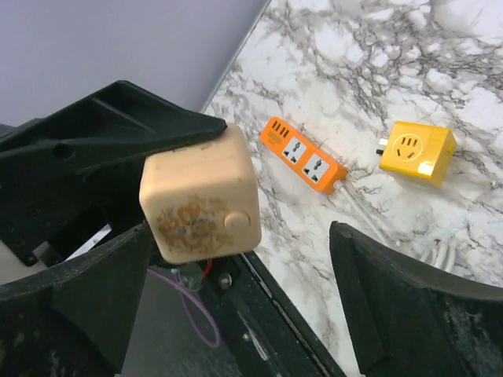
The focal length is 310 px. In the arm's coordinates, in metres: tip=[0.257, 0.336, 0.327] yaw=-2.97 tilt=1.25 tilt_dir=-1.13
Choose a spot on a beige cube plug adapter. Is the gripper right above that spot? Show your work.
Beige cube plug adapter: at (200, 188)
Spot straight below the gripper: (263, 234)
Gap right in the picture ~ -0.006 m
Gap up in the picture ~ 0.018 m
Picture right, in the arm's axes = (cos(yaw), sin(yaw)) = (cos(-2.97), sin(-2.97)) = (-0.985, -0.171)
Picture up, in the arm's axes = (-sin(yaw), cos(yaw)) = (0.171, -0.985)
Move = gap right * picture right + gap up * picture up = -0.006 * (-0.985, -0.171) + 0.018 * (0.171, -0.985) = (0.009, -0.017) m
New position = tip + move = (0.257, 0.336) + (0.009, -0.017) = (0.266, 0.319) m
Distance to move = sqrt(0.009**2 + (-0.017)**2) = 0.019 m
Lined up (within 0.02 m)? 0.019 < 0.02, so yes
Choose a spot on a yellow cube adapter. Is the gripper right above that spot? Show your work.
Yellow cube adapter: at (418, 151)
Spot straight below the gripper: (263, 234)
Gap right in the picture ~ 0.041 m
Gap up in the picture ~ 0.112 m
Picture right, in the arm's axes = (cos(yaw), sin(yaw)) = (cos(-2.97), sin(-2.97)) = (-0.985, -0.171)
Picture up, in the arm's axes = (-sin(yaw), cos(yaw)) = (0.171, -0.985)
Move = gap right * picture right + gap up * picture up = 0.041 * (-0.985, -0.171) + 0.112 * (0.171, -0.985) = (-0.021, -0.117) m
New position = tip + move = (0.257, 0.336) + (-0.021, -0.117) = (0.236, 0.219) m
Distance to move = sqrt((-0.021)**2 + (-0.117)**2) = 0.119 m
Lined up (within 0.02 m)? 0.119 >= 0.02, so no
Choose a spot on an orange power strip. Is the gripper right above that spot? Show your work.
Orange power strip: at (313, 165)
Spot straight below the gripper: (263, 234)
Gap right in the picture ~ -0.105 m, after correcting for the viewing angle (in raw pixels, the point is right of the landing spot)
Gap up in the picture ~ 0.140 m
Picture right, in the arm's axes = (cos(yaw), sin(yaw)) = (cos(-2.97), sin(-2.97)) = (-0.985, -0.171)
Picture up, in the arm's axes = (-sin(yaw), cos(yaw)) = (0.171, -0.985)
Move = gap right * picture right + gap up * picture up = -0.105 * (-0.985, -0.171) + 0.140 * (0.171, -0.985) = (0.127, -0.120) m
New position = tip + move = (0.257, 0.336) + (0.127, -0.120) = (0.384, 0.216) m
Distance to move = sqrt(0.127**2 + (-0.120)**2) = 0.175 m
Lined up (within 0.02 m)? 0.175 >= 0.02, so no
